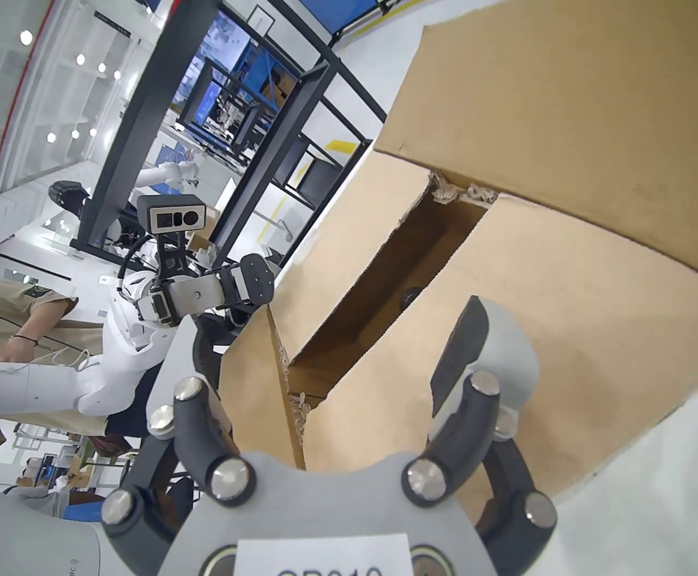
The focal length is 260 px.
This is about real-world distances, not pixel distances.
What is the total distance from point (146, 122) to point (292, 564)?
0.898 metres

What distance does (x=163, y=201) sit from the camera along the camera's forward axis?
0.297 m

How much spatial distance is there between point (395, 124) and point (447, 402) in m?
0.270

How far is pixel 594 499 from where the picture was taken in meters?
0.173

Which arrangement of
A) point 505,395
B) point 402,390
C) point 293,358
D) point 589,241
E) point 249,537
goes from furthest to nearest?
point 293,358 → point 402,390 → point 589,241 → point 505,395 → point 249,537

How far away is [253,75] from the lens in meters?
2.615

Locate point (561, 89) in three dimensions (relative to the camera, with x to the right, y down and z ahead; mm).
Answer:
(121, -109, 123)

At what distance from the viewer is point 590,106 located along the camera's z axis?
11.1cm

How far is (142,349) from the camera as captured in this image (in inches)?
16.23

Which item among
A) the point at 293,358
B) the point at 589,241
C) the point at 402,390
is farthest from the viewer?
the point at 293,358

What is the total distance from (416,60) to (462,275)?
23.6 centimetres

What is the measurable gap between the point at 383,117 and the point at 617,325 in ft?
2.787

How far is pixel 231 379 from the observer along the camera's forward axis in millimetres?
322

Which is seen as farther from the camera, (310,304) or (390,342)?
(310,304)

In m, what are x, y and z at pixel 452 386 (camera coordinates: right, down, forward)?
(0.036, 0.029, 0.079)

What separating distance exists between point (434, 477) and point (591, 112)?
17.2 cm

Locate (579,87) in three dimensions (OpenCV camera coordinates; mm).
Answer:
(125, -105, 115)

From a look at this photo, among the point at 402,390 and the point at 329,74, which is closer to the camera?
the point at 402,390

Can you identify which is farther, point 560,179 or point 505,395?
point 560,179

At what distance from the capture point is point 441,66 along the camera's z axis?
206 millimetres

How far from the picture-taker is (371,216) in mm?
242

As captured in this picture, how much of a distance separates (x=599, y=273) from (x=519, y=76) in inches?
5.17

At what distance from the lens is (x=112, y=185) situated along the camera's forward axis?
0.633 meters
